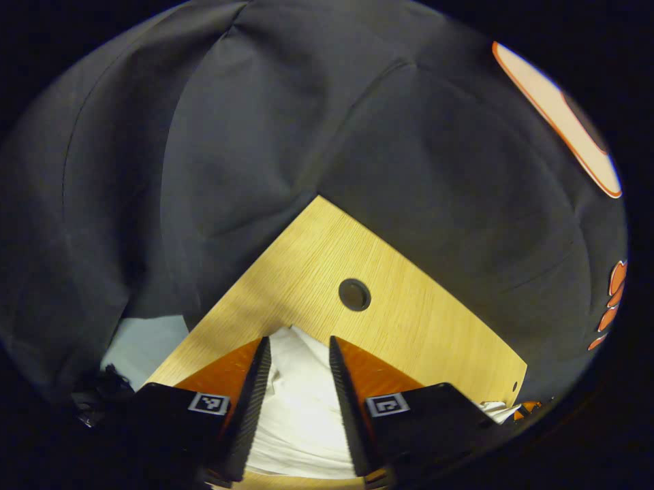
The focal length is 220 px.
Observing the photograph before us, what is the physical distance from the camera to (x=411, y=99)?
0.693 feet

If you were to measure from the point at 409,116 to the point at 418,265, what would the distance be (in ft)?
1.067

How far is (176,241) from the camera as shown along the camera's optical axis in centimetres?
29.8

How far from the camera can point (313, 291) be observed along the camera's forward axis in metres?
0.306

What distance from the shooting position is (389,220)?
1.289 feet

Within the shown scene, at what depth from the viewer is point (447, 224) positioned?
0.330 meters

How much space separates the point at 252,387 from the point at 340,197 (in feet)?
1.249

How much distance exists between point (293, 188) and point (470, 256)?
1.117 feet

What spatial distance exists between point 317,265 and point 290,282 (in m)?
0.058

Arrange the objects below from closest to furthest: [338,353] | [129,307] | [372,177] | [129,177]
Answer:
1. [338,353]
2. [129,177]
3. [372,177]
4. [129,307]

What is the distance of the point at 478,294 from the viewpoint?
1.270ft

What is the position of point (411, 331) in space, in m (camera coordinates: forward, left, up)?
(0.335, -0.154, -0.170)

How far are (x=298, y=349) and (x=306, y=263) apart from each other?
14.7cm

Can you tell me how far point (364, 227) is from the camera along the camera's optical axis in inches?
17.38

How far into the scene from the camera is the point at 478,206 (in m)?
0.273

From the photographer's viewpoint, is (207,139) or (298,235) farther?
(298,235)

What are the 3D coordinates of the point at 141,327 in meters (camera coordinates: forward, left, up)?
(0.558, 0.712, -0.372)

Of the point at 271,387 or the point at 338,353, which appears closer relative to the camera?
the point at 338,353

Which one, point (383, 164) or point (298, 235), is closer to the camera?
point (383, 164)

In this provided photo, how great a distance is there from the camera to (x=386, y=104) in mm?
231

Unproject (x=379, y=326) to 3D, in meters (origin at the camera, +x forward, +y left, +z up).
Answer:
(0.316, -0.085, -0.144)

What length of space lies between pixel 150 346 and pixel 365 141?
38.72 inches

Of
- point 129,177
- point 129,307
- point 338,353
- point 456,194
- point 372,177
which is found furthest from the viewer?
point 129,307
